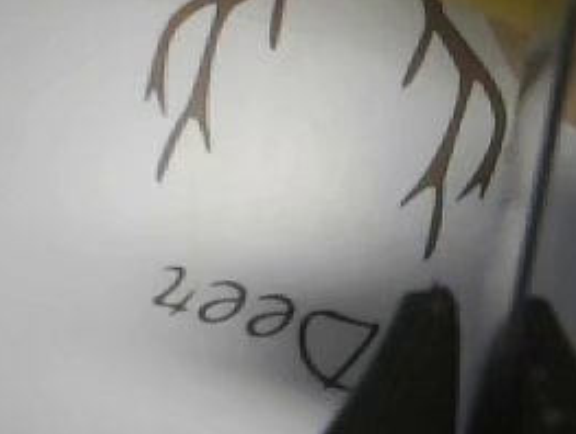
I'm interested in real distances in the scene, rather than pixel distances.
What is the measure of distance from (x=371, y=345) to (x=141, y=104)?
6.3 centimetres

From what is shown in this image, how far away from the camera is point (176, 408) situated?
21.6 cm

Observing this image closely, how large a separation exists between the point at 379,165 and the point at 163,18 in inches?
1.96

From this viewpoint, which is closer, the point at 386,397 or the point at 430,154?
the point at 386,397

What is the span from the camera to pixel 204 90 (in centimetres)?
20.8

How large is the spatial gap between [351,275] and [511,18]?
0.06 metres

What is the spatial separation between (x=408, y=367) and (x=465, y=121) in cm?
10.6

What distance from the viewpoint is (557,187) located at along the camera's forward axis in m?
0.20

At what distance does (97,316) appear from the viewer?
0.709 feet

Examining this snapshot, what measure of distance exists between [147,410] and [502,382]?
0.13m

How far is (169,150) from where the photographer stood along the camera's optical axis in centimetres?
21.0

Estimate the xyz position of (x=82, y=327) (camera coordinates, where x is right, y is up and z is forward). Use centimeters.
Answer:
(-3.8, -2.0, 21.7)

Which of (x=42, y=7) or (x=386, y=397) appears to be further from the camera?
(x=42, y=7)

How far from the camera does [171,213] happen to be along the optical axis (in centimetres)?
21.2

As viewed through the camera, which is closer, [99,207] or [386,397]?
[386,397]

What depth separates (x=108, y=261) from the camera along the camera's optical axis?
0.704ft

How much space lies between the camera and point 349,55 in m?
0.20

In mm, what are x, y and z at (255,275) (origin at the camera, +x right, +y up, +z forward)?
(-6, -11, 211)

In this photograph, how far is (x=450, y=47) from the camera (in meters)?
0.20

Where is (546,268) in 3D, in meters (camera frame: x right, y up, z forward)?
(0.049, -0.010, 0.203)
